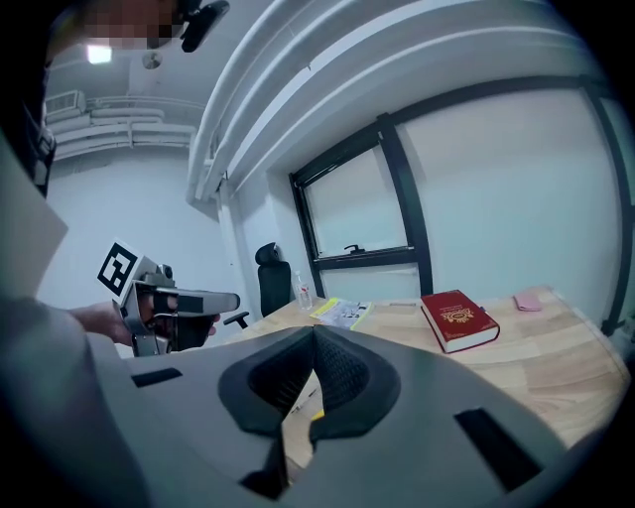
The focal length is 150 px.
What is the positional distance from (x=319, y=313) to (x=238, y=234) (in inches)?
52.01

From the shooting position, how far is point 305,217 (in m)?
1.367

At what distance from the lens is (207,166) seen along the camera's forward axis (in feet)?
4.078

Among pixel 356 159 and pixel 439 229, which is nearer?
pixel 439 229

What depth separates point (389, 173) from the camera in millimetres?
870

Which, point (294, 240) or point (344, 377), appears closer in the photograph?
point (344, 377)

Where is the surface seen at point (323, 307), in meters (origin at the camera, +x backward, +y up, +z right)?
(-0.778, -0.302, 0.052)

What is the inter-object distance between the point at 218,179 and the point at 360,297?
1.763m

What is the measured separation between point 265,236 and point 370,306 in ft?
3.492

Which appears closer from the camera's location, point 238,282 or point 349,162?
point 349,162

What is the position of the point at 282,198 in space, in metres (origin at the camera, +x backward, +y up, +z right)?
(-1.267, 0.463, -0.282)

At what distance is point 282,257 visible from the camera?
1.219 metres

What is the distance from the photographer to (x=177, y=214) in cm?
135.4

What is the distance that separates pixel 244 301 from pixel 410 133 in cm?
205.3

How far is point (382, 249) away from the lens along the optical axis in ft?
3.291

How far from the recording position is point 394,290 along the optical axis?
3.284 feet

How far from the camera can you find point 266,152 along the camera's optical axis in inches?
45.50

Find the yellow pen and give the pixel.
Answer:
[318,414]
